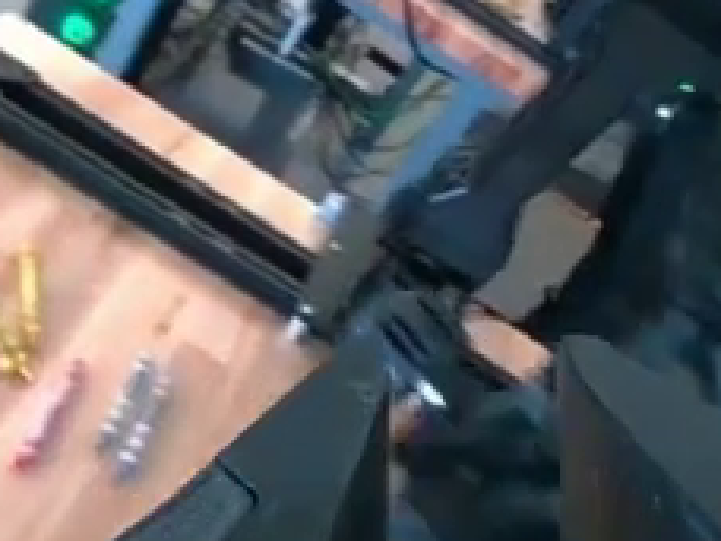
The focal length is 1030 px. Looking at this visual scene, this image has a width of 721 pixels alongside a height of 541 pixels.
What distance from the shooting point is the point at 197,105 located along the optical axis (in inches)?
107.18

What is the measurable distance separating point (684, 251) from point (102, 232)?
503 mm

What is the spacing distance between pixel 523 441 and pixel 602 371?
29.1cm

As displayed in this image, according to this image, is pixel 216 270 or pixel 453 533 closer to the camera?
pixel 453 533

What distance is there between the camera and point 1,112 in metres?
0.750

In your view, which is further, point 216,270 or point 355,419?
point 216,270

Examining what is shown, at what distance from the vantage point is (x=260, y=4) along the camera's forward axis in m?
2.857

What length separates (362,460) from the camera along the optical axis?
0.251ft

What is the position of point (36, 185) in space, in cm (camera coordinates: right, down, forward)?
(-23.1, -6.2, 73.7)

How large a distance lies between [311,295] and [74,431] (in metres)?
0.234

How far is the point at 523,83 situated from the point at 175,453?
3.839ft

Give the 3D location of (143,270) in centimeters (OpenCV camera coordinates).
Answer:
(-15.2, -0.1, 72.8)

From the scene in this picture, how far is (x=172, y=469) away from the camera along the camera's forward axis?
601mm

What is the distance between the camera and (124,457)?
0.588 meters

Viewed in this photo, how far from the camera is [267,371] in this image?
0.717 metres

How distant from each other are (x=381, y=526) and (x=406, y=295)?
0.682 meters

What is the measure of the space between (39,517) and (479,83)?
1280 millimetres

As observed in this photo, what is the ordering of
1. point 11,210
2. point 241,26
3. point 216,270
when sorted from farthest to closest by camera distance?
1. point 241,26
2. point 216,270
3. point 11,210

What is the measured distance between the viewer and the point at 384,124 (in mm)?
2552

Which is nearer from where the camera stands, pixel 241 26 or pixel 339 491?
pixel 339 491

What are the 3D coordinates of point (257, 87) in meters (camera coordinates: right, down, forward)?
(-0.291, -0.525, 2.909)

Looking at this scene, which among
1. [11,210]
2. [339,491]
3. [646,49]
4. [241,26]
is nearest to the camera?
[339,491]

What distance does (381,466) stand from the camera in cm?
8.5
